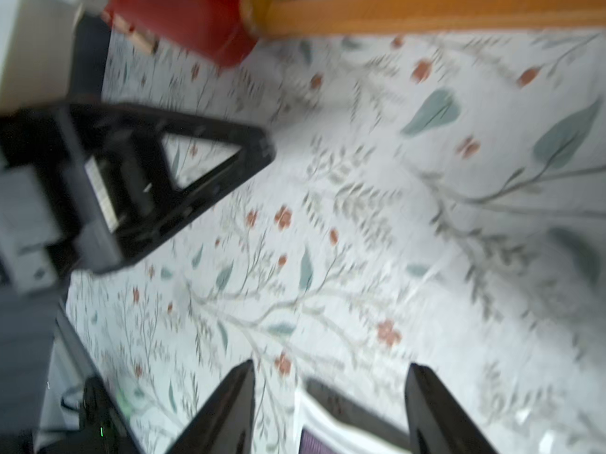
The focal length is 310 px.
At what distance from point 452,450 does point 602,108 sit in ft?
0.432

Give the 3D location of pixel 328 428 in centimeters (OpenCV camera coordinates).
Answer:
(1.6, 10.8, 19.0)

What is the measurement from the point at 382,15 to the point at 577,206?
4.89 inches

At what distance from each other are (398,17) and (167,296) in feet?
1.041

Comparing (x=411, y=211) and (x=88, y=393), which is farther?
(x=88, y=393)

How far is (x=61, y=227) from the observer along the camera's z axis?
0.384ft

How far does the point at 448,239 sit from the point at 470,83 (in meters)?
0.074

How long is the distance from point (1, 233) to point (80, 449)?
14.30 inches

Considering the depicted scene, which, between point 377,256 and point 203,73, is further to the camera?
point 203,73

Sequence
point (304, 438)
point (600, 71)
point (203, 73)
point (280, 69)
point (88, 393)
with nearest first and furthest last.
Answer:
point (600, 71)
point (304, 438)
point (280, 69)
point (203, 73)
point (88, 393)

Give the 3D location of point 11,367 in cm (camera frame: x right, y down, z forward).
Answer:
(-46.7, 21.0, 57.7)

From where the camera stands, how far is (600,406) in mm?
113

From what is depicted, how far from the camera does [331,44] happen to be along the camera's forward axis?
20.7 centimetres

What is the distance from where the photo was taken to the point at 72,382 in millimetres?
531

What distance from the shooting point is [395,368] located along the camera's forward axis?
171mm

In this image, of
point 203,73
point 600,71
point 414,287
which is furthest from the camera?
point 203,73

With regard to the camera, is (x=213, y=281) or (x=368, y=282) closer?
(x=368, y=282)

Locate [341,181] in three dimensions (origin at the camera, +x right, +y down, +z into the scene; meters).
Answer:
(0.025, -0.028, 0.198)

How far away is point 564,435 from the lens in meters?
0.121

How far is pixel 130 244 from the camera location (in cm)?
12.9

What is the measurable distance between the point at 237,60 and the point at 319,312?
210 mm

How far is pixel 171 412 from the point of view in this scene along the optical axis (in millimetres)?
329

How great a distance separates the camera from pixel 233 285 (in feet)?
0.891
